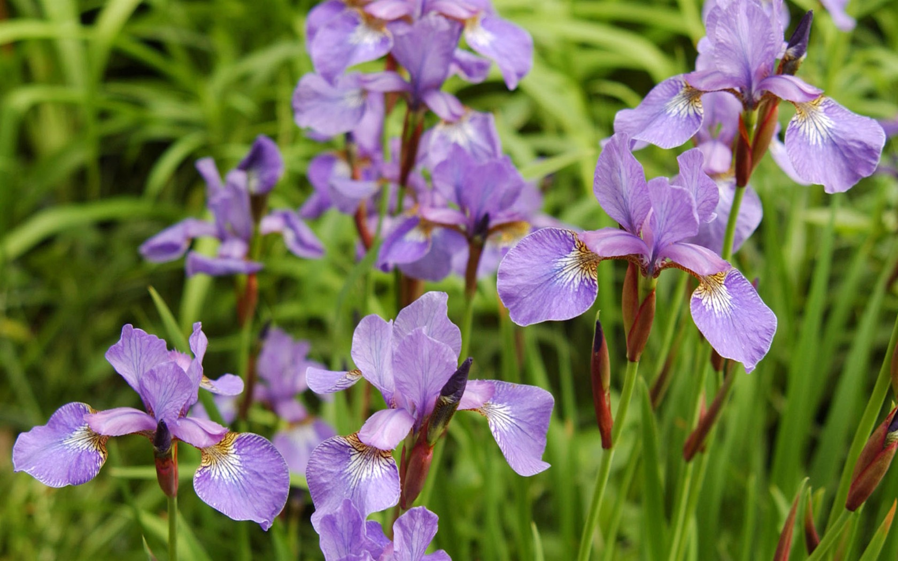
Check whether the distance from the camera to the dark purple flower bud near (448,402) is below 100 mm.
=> Nope.
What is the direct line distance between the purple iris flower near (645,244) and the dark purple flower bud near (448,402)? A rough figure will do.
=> 70 mm.
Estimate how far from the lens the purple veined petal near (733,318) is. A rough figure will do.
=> 338 mm.
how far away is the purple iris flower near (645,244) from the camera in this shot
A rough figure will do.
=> 346 mm.
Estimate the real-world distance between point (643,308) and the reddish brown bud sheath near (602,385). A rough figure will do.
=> 30 mm.
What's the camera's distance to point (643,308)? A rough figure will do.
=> 343 mm.
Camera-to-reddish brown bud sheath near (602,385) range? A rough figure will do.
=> 362 mm.
